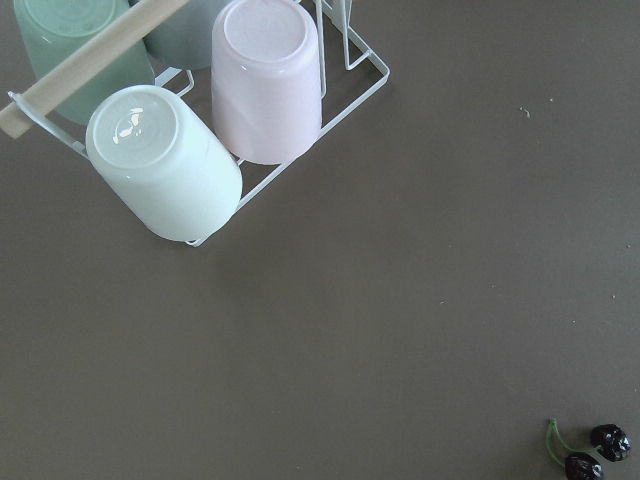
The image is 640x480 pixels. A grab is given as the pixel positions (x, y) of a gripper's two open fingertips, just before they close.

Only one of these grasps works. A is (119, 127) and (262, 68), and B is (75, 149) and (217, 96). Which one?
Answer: B

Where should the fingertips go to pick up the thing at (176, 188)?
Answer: [[114, 217], [218, 114]]

